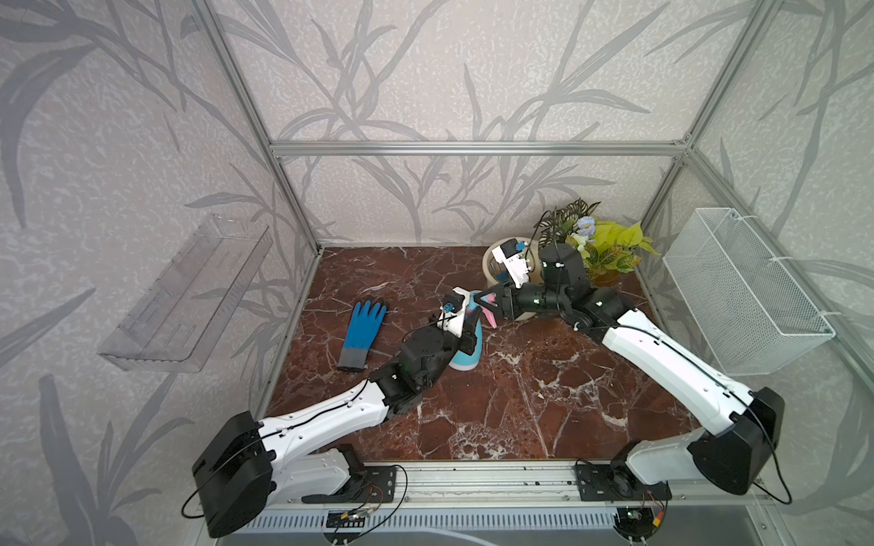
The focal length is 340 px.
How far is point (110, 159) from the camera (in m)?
0.549
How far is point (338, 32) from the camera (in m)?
0.766
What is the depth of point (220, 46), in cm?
75.2
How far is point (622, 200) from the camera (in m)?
1.137
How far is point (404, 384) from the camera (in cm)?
58.6
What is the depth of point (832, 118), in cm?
61.6
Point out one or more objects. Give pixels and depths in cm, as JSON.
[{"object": "blue gardening glove", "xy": [366, 321], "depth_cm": 100.9}, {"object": "white wire mesh basket", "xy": [755, 323], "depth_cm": 62.2}]
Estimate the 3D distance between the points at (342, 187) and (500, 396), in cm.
80.4
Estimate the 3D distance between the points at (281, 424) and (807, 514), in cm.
98.2
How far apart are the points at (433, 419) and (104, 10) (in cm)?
98.9
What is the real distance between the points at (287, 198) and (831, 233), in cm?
132.6
